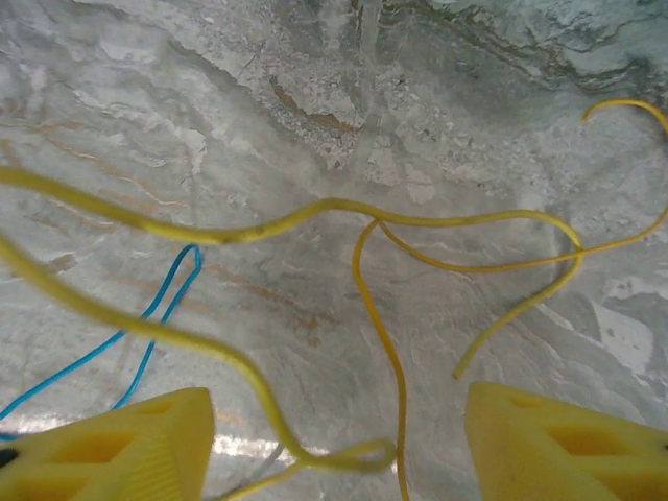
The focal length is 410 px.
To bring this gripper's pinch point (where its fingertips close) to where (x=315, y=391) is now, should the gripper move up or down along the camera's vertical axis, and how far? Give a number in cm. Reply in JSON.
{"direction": "down", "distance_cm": 2.1}

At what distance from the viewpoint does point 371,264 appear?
16.3cm

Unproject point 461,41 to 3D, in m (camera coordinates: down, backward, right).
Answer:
(-0.086, -0.165, 0.052)

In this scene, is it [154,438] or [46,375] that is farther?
[46,375]

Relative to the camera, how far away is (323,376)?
6.39 inches

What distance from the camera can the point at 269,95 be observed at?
0.160 m

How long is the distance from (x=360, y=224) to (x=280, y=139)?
4.6cm

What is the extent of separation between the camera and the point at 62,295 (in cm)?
15.4

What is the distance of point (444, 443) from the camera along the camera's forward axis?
0.167 meters

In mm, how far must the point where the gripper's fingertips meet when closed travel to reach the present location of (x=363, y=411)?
77

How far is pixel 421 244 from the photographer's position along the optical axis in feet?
0.541

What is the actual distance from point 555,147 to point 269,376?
0.150 meters

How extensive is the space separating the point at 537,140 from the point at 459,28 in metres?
0.056

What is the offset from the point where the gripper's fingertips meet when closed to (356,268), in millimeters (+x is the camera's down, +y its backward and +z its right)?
(-28, -70, 7)

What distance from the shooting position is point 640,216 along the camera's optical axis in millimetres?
172

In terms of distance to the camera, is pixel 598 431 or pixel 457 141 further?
pixel 457 141

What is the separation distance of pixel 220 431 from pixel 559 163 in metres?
0.176

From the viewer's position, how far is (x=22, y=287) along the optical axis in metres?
0.153

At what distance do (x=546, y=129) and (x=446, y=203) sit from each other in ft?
0.174

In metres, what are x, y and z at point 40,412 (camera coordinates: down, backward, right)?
(0.062, -0.154, -0.113)

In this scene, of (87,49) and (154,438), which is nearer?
(154,438)

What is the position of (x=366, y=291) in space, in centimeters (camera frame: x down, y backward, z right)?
(1.6, -16.3, 1.3)

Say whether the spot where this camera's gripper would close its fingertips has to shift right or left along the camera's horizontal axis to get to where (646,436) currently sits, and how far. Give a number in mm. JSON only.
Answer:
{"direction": "right", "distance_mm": 49}

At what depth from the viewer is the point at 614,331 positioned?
0.172 metres

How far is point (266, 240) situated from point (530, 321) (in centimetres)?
11.4
